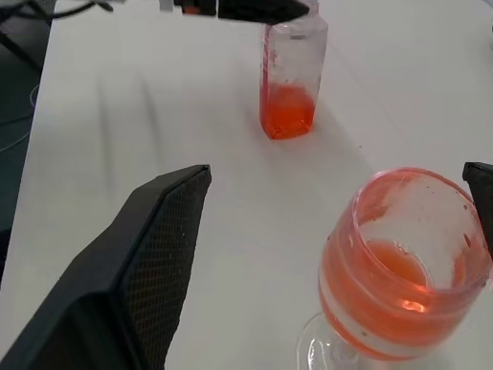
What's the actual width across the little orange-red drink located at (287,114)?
About 0.06 metres.
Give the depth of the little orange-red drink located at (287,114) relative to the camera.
About 0.39 metres.
